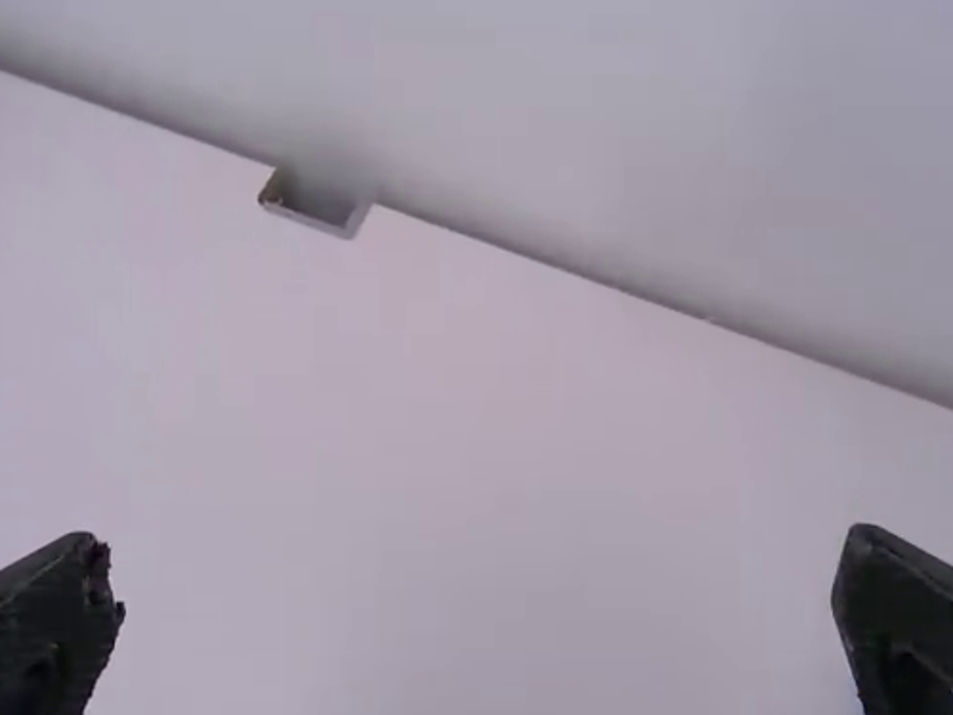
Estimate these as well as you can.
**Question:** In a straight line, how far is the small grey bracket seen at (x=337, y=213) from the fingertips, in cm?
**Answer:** 41 cm

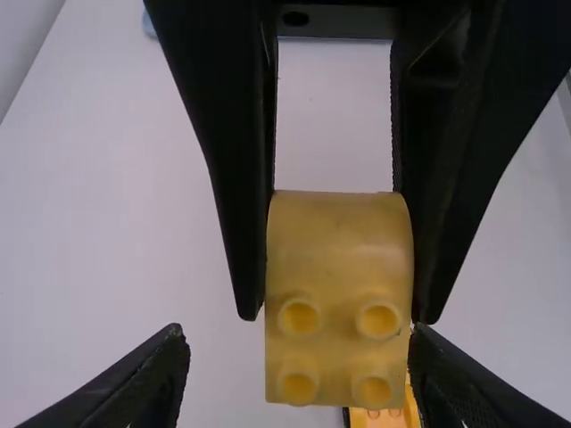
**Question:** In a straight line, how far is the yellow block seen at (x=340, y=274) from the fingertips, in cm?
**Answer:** 3 cm

